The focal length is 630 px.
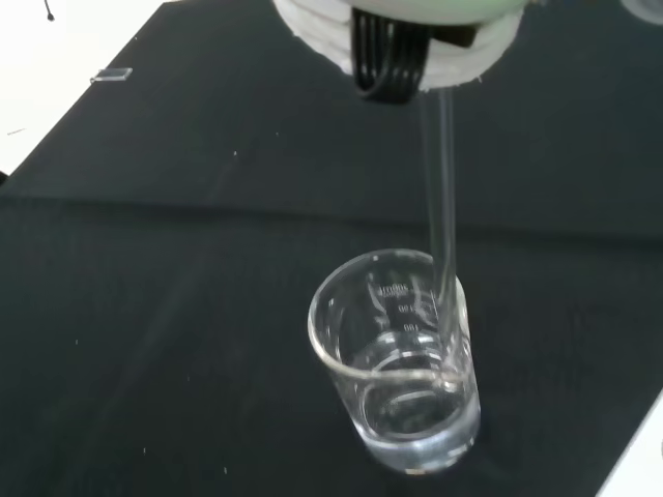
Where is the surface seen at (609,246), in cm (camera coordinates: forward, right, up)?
(38.0, 16.4, 0.2)

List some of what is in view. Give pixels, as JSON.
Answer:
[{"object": "beaker", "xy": [400, 358]}, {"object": "glass rod", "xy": [443, 197]}]

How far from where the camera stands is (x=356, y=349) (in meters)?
0.315

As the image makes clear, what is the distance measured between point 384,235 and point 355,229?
0.074 feet

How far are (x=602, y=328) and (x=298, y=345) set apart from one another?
17.2 centimetres

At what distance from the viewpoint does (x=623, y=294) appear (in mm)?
357

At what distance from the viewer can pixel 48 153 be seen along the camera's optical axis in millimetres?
600

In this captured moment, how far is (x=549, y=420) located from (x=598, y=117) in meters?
0.241

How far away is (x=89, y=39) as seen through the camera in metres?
2.572

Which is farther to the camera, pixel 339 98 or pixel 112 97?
pixel 112 97

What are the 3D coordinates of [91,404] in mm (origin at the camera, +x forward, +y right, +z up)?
(392, -149, -95)

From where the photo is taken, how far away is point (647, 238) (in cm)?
37.8

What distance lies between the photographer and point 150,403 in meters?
0.383

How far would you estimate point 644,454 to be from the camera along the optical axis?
29.8 cm

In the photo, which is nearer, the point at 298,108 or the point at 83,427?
the point at 83,427

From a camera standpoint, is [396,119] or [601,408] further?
[396,119]

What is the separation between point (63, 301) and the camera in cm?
45.9

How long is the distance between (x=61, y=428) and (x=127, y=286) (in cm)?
10.8
